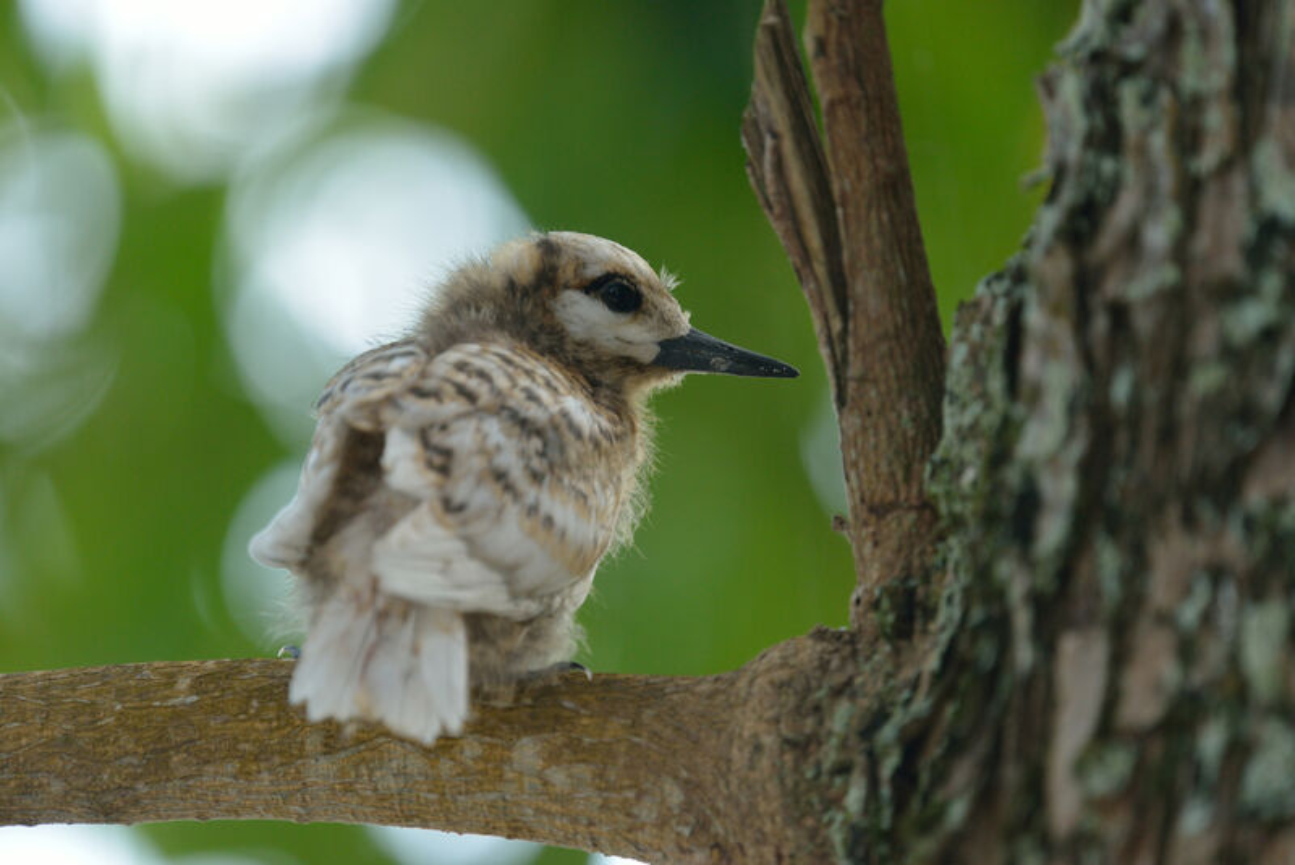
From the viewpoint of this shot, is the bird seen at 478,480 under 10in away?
No.
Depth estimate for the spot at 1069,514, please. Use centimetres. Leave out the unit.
35.9
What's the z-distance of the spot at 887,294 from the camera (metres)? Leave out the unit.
0.444
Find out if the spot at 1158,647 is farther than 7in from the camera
Yes.
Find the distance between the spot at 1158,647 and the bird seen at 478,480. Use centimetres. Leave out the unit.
16.1
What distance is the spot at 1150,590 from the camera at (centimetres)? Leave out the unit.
35.1
